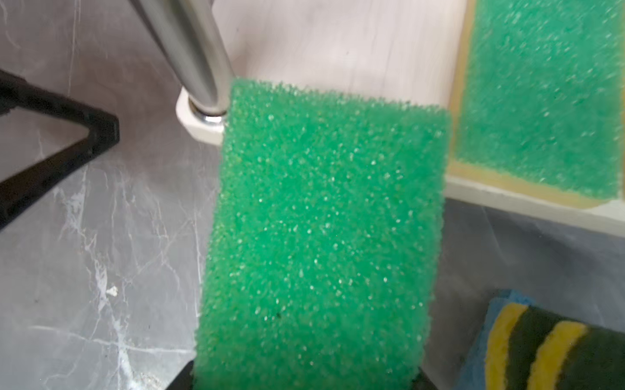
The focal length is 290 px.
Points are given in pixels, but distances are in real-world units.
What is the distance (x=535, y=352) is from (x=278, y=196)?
5.50 inches

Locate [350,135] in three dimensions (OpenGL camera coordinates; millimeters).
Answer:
(11, 17, -89)

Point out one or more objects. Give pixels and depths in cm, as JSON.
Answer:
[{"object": "chrome post", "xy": [178, 26], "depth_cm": 10.6}, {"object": "light blue sponge", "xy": [473, 388], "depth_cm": 15.8}]

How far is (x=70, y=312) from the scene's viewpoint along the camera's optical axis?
0.19 m

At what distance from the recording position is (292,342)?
0.08 m

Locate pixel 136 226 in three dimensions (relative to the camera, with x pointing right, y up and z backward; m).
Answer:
(-0.126, -0.022, -0.205)

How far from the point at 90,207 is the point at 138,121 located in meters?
0.07

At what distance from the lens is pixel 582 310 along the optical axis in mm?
190

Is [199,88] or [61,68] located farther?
[61,68]

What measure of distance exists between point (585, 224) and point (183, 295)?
23.6cm

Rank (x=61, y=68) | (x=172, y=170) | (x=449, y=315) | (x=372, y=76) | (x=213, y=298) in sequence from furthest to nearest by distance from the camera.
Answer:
(x=61, y=68)
(x=172, y=170)
(x=449, y=315)
(x=372, y=76)
(x=213, y=298)

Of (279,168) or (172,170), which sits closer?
(279,168)

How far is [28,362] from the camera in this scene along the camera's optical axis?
18.0 cm

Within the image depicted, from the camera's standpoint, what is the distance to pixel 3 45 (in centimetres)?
24.8

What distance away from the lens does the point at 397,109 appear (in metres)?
0.09

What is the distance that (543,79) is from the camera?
13.8cm

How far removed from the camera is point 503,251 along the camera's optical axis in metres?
0.20

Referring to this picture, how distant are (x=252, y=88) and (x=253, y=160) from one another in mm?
21
